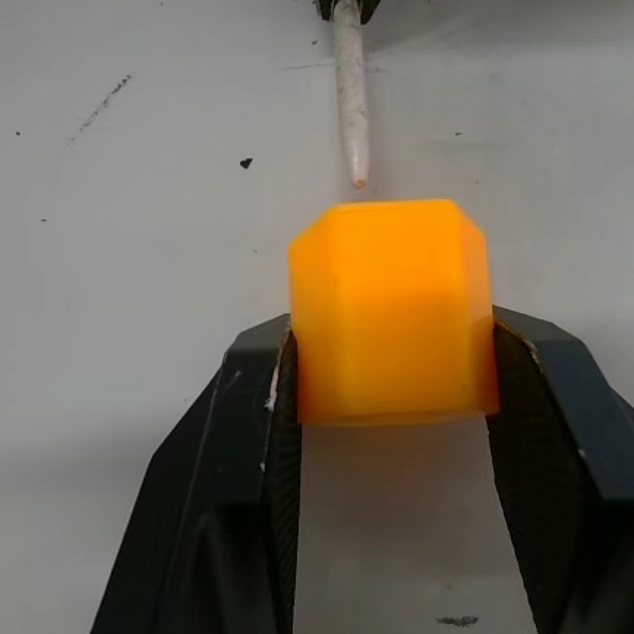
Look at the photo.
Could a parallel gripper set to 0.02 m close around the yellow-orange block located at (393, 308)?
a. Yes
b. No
b
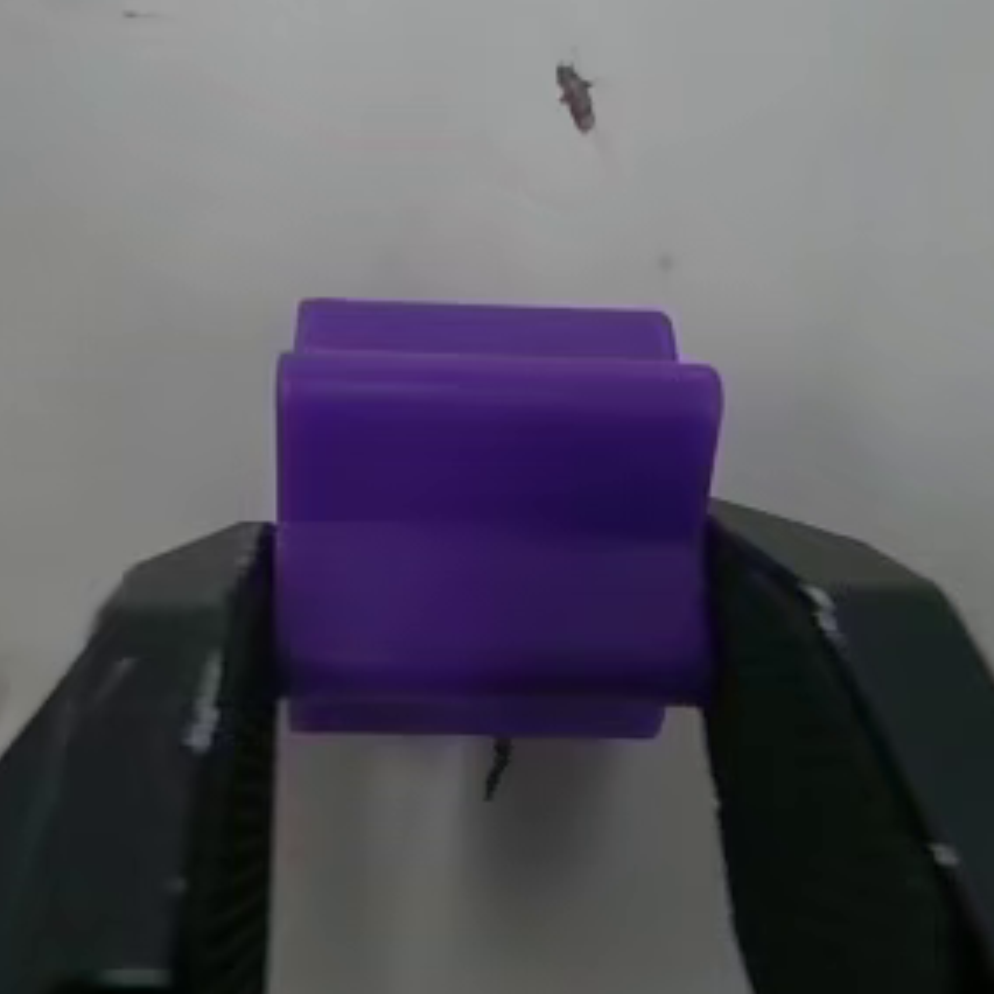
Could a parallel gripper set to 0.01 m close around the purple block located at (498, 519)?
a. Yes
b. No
b
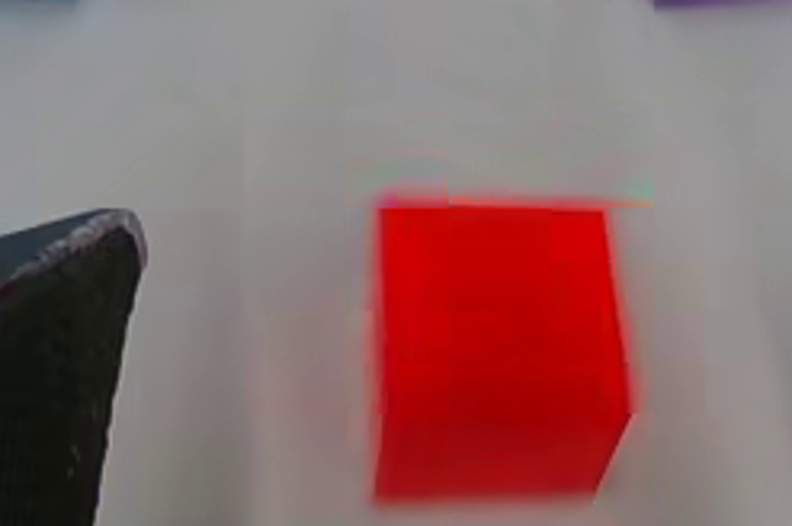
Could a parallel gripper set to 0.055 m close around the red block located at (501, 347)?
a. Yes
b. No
a
